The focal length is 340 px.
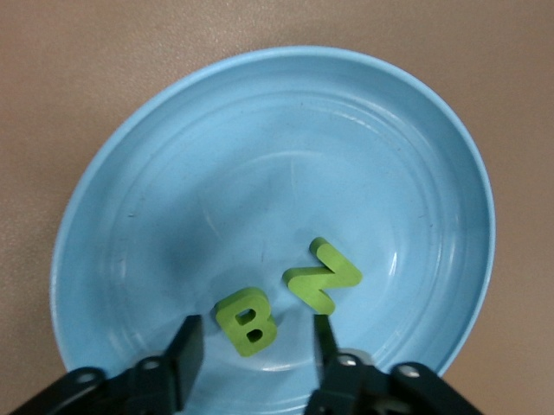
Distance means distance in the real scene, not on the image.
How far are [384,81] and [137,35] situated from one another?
98 mm

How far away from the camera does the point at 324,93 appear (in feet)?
0.46

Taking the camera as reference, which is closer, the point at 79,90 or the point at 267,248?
the point at 79,90

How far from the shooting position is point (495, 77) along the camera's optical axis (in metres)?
0.17

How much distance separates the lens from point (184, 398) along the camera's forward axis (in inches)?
4.91

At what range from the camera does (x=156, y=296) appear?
0.15m

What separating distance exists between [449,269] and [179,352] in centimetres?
14.2

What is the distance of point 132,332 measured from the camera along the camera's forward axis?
0.493 feet

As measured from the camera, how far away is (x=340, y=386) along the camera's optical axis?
0.10 m

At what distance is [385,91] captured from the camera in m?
0.14

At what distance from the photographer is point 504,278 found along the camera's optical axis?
208 mm

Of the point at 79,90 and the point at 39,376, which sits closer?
the point at 79,90

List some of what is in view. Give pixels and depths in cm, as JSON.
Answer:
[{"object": "blue plate", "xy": [173, 173], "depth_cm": 13.8}]

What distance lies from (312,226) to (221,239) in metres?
0.04

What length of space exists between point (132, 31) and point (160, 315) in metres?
0.12

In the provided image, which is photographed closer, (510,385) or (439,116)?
(439,116)

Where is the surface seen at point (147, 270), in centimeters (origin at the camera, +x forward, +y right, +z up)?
(14.8, -5.8, -2.7)

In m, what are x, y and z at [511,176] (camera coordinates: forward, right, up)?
(0.189, 0.132, 0.018)
